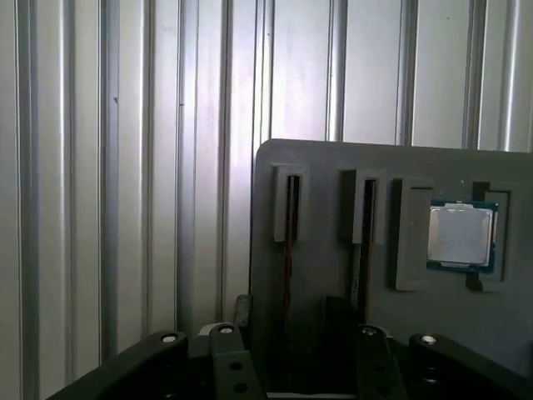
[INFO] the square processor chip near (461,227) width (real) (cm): 3.3
